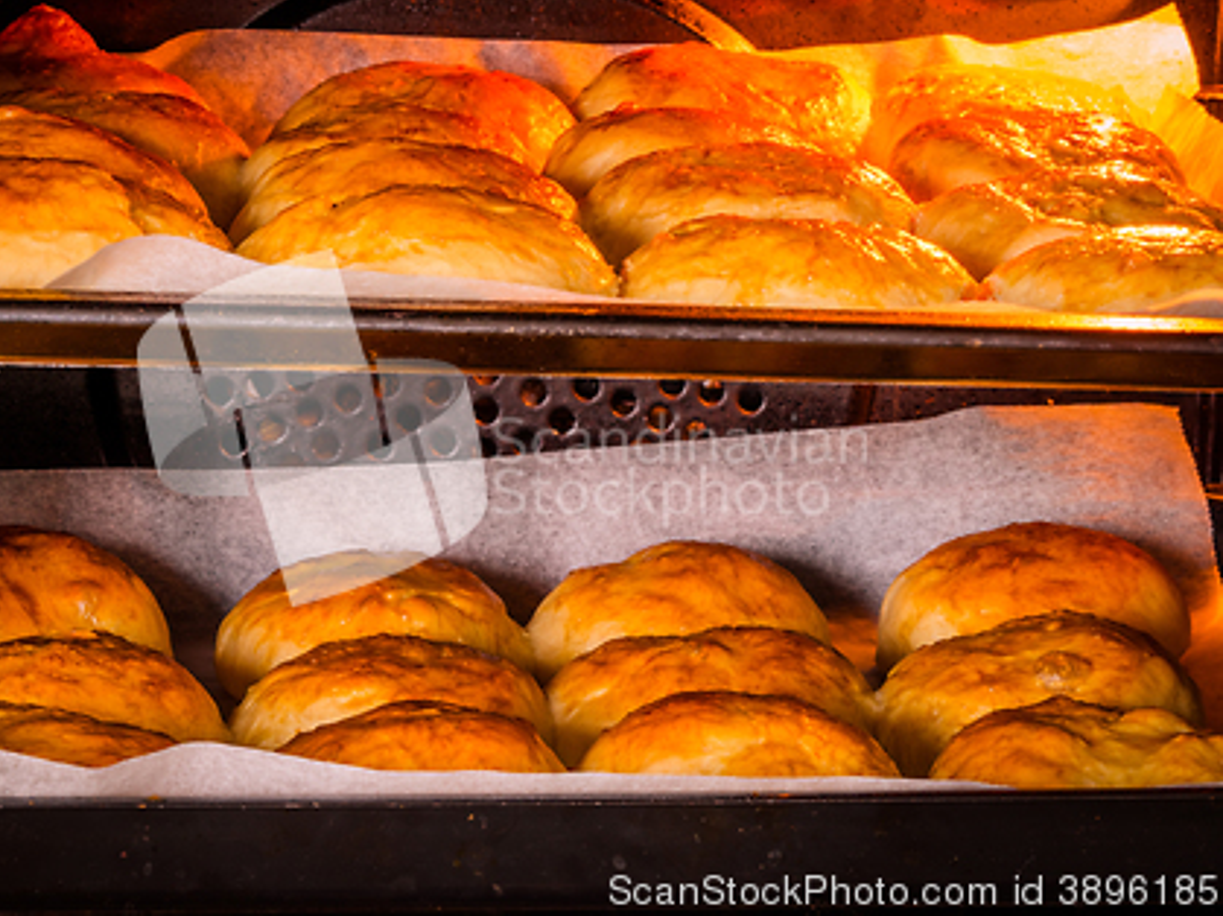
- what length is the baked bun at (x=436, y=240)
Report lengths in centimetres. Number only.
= 10.1
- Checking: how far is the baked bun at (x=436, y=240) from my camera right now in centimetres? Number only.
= 59.1
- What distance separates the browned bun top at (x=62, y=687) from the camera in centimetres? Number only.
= 58.5
